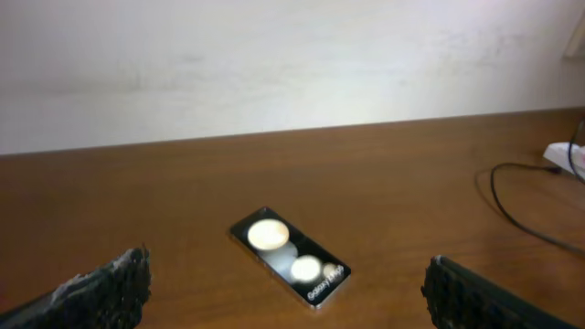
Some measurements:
Operator: Depth to the phone near (312, 270), please. Give it in cm. No need to be exact. Say it as you would aloud.
Robot: Thirty-six centimetres
Operator: What's the planar correction from the current tool axis to the phone near (312, 270)? Give it in cm. No need to be exact. Say it as you would aloud.
Robot: Right two centimetres / down twenty centimetres
